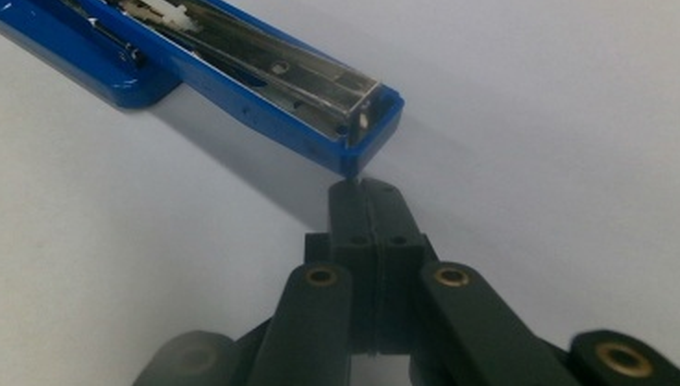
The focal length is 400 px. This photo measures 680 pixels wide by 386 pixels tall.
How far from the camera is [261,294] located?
0.11m

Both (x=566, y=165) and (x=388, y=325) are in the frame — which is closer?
(x=388, y=325)

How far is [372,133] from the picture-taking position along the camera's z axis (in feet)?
0.33

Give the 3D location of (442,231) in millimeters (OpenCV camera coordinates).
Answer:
(31, 12, 122)

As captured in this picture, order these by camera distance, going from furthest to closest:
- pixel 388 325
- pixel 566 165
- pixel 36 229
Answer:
pixel 566 165
pixel 36 229
pixel 388 325

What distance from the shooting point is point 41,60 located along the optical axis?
14.9cm

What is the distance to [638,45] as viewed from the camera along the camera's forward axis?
167 millimetres

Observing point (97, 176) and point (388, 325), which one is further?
point (97, 176)

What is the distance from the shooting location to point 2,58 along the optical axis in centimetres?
14.9

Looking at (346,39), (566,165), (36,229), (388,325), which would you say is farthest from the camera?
(346,39)

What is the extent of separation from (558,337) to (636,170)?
0.220ft

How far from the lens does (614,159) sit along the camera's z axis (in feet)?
0.45

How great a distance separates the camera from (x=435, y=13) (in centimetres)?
17.2

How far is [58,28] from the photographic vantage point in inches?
5.57

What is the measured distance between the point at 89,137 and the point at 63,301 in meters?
0.06

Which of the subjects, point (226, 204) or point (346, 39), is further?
point (346, 39)

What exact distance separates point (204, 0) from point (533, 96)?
120 mm

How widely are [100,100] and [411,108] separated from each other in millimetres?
112

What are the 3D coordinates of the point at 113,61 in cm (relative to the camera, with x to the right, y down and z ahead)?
(-7.8, -4.5, 13.4)

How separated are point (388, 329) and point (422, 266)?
0.048 feet

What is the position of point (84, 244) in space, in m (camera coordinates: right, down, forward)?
(-0.075, 0.015, 0.114)

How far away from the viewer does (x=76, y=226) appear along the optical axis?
117 millimetres

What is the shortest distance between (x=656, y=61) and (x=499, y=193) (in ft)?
0.32
